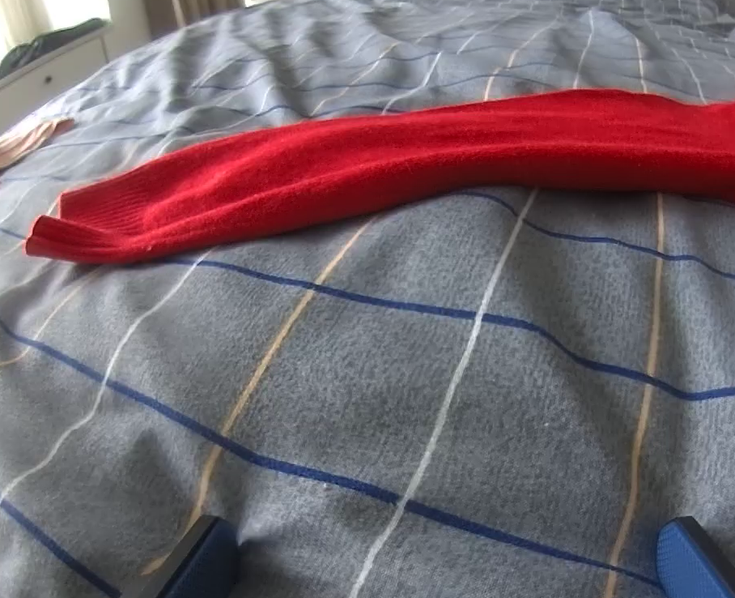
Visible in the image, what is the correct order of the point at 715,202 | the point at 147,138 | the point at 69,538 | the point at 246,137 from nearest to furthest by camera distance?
1. the point at 69,538
2. the point at 715,202
3. the point at 246,137
4. the point at 147,138

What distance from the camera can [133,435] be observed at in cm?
11.6

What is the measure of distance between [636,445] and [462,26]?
0.489m

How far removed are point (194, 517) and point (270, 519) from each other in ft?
0.061

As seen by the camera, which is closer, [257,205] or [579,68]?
[257,205]

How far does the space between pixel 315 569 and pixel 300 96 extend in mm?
297

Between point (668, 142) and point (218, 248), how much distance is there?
0.658 ft

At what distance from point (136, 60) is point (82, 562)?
0.642 metres

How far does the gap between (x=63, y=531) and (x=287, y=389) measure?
0.228 ft

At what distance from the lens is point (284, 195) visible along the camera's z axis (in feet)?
0.574

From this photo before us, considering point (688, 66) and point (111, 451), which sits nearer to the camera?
point (111, 451)

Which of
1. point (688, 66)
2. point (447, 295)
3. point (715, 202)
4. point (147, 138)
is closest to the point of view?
point (447, 295)

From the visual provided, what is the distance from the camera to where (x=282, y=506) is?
9.7cm

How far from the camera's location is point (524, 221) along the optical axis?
0.518ft

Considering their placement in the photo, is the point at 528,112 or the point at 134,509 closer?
the point at 134,509

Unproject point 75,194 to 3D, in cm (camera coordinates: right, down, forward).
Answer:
(-14.5, -5.6, 21.4)

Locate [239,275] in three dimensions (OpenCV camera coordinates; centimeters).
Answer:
(-4.1, -0.8, 15.8)

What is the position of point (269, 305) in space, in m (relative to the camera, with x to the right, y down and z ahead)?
(-0.028, 0.001, 0.144)

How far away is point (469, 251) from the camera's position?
0.147m

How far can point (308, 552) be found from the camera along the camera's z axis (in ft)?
0.292

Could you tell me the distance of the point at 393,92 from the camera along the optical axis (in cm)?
29.4

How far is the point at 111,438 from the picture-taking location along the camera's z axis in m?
0.117

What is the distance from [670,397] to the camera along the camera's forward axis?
10.0 cm
